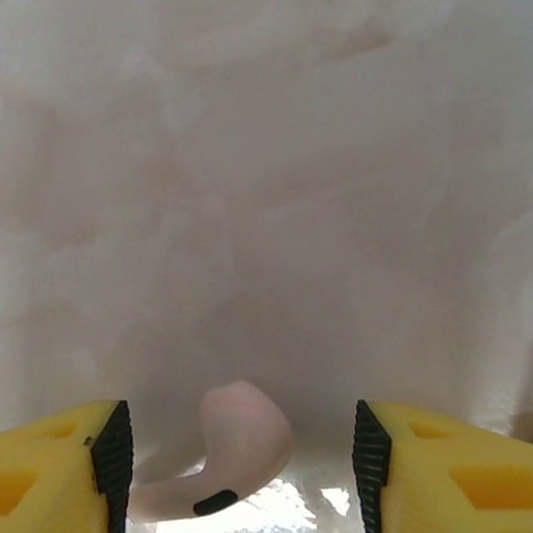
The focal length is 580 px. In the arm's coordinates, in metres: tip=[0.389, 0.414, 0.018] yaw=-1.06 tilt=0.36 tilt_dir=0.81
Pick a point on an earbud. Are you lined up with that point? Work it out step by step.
Earbud: pixel (248, 433)
Where the gripper would land: (244, 429)
Offset right in the image ≈ 0.000 m
Offset up in the image ≈ 0.001 m
Image right, in the arm's axes = (cos(yaw), sin(yaw)) = (cos(-1.06), sin(-1.06)) = (0.489, -0.872)
Image up, in the arm's axes = (-sin(yaw), cos(yaw)) = (0.872, 0.489)
Move = offset right * image right + offset up * image up = 0.000 * (0.489, -0.872) + 0.001 * (0.872, 0.489) = (0.001, 0.000) m
New position = tip + move = (0.389, 0.414) + (0.001, 0.000) = (0.390, 0.414) m
Distance to move = sqrt(0.001^2 + 0.000^2) = 0.001 m
Lined up (within 0.02 m)? 0.001 < 0.02, so yes
